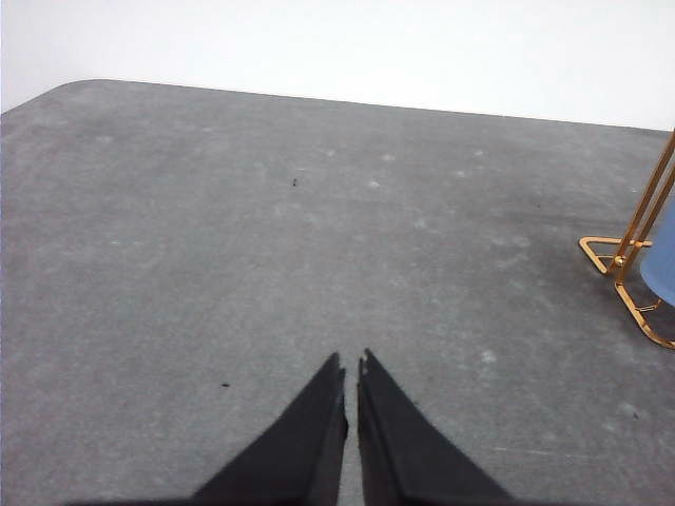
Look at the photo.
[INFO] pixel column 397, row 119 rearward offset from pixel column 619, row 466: 0.42 meters.
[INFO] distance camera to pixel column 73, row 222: 0.37 meters.
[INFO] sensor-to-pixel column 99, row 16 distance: 0.65 meters.
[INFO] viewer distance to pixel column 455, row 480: 0.07 meters.
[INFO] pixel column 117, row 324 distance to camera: 0.28 meters.
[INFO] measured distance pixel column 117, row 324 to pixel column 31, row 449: 0.08 meters.
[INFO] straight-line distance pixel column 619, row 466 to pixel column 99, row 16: 0.75 meters.
